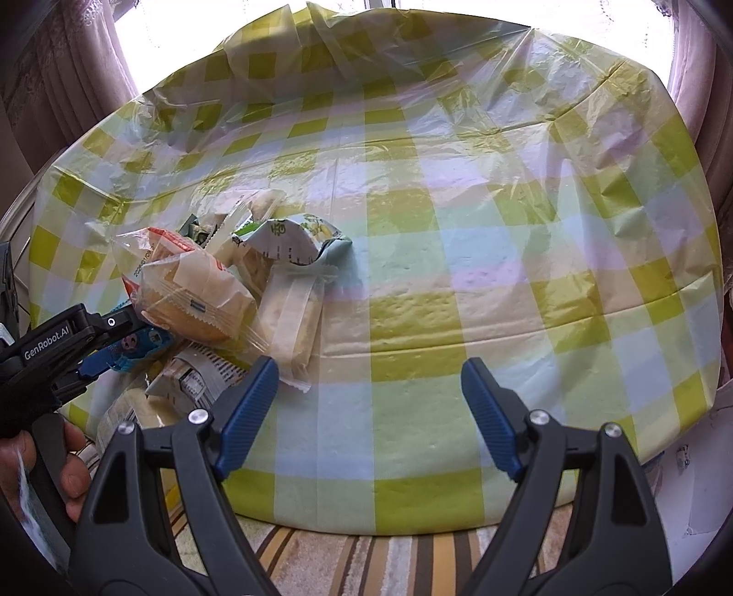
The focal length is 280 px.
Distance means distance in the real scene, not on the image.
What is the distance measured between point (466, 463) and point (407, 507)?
38mm

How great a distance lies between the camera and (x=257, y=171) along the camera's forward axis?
11.97 inches

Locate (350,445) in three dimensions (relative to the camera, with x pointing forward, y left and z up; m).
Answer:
(0.133, 0.011, -0.085)

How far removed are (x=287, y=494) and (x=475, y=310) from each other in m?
0.158

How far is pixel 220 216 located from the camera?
0.235 meters

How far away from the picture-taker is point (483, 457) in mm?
119

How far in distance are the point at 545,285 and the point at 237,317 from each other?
0.649 feet

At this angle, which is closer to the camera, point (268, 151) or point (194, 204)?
point (194, 204)

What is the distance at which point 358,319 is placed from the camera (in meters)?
0.176

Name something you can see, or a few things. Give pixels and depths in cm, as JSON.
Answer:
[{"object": "green-white pouch", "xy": [298, 239], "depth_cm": 16.7}, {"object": "bread pack", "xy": [197, 298], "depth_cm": 11.7}, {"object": "checked tablecloth", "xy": [457, 275], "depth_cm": 18.5}, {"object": "pale long bar", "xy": [293, 321], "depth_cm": 15.9}]

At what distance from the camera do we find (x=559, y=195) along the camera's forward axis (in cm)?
21.1

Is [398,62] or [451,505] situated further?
[398,62]

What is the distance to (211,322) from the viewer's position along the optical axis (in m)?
0.123

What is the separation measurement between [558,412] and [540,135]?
11.61 inches

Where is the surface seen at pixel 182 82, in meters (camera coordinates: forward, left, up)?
(0.359, 0.380, 0.410)

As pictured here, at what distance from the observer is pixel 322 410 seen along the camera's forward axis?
0.146 m

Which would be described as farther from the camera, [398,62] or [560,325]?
[398,62]

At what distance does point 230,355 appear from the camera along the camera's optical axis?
0.495 feet
